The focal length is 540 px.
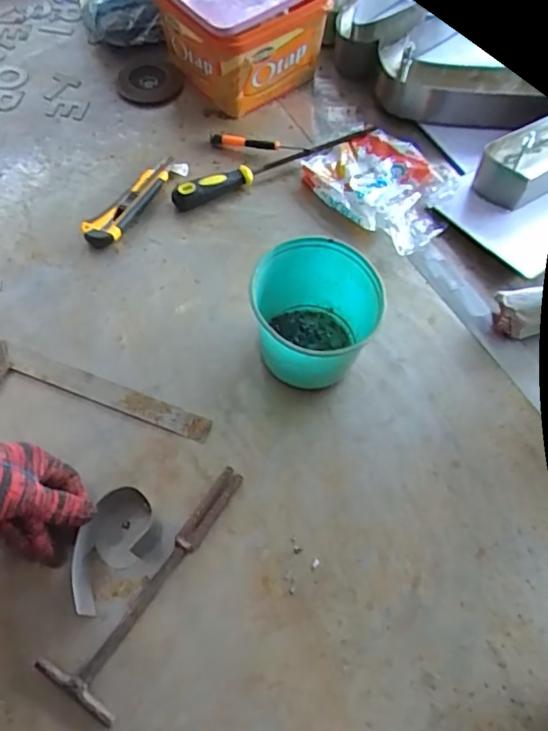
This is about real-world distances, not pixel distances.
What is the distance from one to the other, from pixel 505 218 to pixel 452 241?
8.4cm

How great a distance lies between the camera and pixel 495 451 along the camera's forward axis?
1.811 feet

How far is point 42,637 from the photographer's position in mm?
455

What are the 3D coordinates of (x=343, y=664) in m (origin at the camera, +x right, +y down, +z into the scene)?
(0.059, 0.255, 0.457)

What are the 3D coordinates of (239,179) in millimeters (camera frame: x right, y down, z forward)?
(-46, -244, 704)

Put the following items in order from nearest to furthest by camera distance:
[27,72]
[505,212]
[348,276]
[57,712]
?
[57,712] → [348,276] → [505,212] → [27,72]

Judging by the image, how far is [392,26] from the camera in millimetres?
887

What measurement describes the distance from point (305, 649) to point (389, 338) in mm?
330

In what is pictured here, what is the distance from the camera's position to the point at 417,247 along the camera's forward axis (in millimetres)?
666

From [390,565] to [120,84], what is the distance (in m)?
0.741

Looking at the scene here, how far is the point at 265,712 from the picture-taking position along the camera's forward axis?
0.438 metres

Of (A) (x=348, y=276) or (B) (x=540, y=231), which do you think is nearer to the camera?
(A) (x=348, y=276)

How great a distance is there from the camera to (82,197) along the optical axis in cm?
68.1

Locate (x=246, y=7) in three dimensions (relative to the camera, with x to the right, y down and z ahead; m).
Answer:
(-0.037, -0.478, 0.715)

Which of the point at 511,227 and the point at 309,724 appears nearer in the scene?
the point at 309,724

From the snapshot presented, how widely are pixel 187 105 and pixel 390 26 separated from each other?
14.67 inches

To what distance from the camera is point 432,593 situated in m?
0.483

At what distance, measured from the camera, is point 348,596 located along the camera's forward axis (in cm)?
48.1

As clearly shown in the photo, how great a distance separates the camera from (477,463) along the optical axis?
54.3 centimetres

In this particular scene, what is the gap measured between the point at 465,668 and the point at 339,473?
0.195m

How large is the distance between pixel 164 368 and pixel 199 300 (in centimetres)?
9.4

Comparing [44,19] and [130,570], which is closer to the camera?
[130,570]

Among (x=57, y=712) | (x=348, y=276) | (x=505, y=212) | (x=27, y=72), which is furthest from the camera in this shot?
(x=27, y=72)
